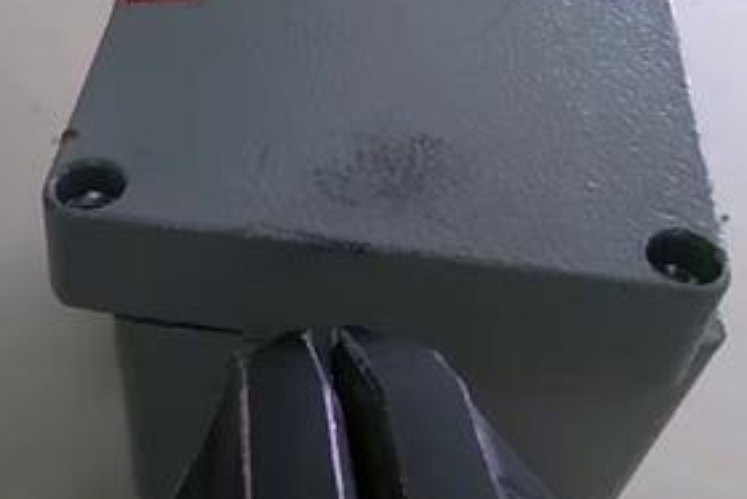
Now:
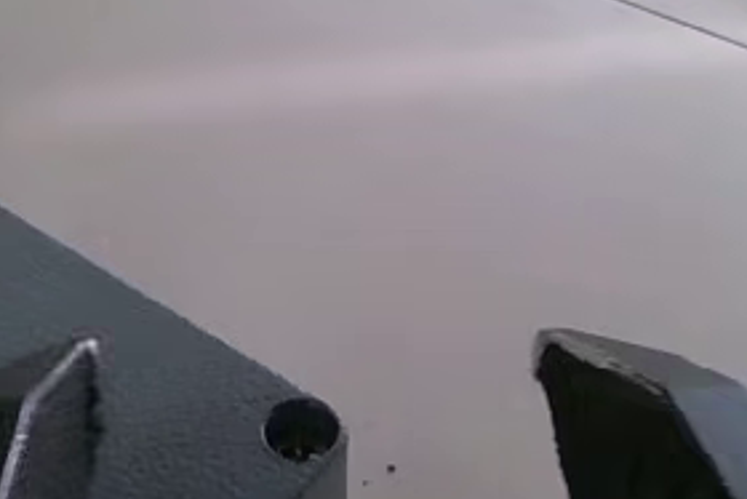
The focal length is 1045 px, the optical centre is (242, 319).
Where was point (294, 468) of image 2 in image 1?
moved
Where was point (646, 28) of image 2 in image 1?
out of view
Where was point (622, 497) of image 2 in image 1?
on the gripper
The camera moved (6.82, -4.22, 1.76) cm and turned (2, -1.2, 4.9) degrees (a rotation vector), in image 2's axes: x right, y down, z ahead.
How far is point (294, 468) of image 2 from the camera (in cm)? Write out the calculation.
Match in image 1: it moved, so can't triangulate
Estimated depth ≈ 10.5 cm
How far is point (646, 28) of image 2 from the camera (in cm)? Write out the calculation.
Match in image 1: out of view, so can't triangulate
Estimated depth ≈ 24.0 cm
